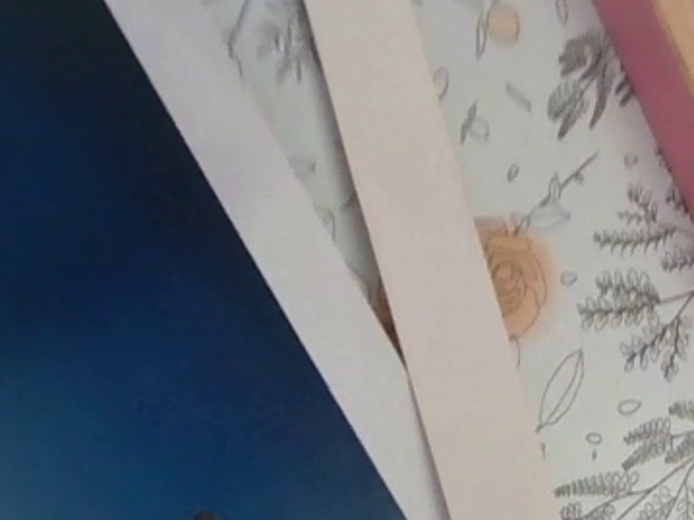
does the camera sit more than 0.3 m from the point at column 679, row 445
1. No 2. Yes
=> 1.
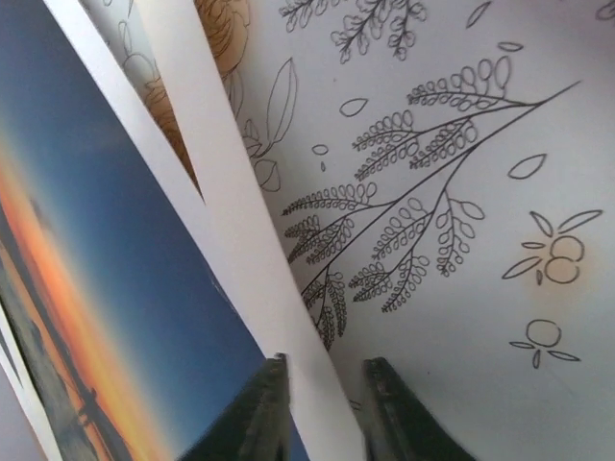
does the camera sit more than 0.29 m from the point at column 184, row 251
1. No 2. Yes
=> 1.
